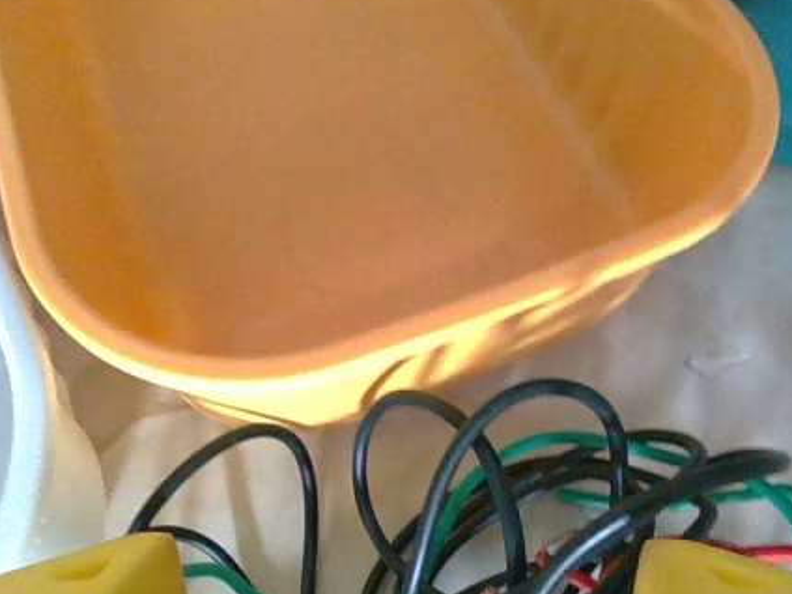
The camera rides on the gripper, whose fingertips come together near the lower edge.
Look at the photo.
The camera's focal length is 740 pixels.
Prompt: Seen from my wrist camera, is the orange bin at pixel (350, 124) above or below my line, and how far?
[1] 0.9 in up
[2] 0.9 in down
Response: 1

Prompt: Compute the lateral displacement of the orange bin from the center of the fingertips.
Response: 0.7 in left

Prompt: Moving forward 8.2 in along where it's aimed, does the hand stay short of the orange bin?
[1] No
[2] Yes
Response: 1

